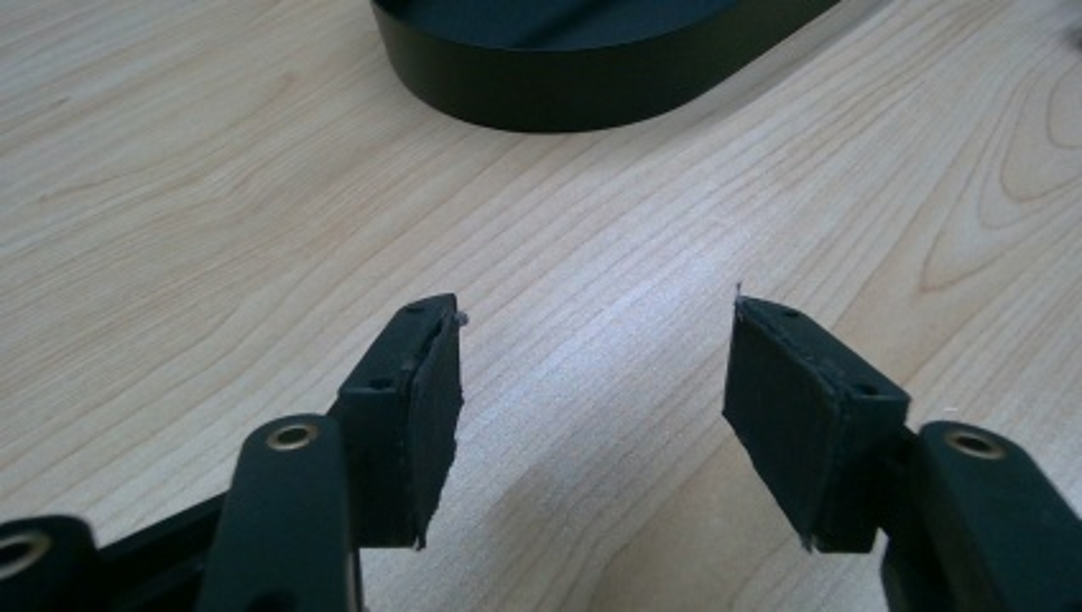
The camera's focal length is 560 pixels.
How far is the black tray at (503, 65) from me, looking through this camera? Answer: 172 mm
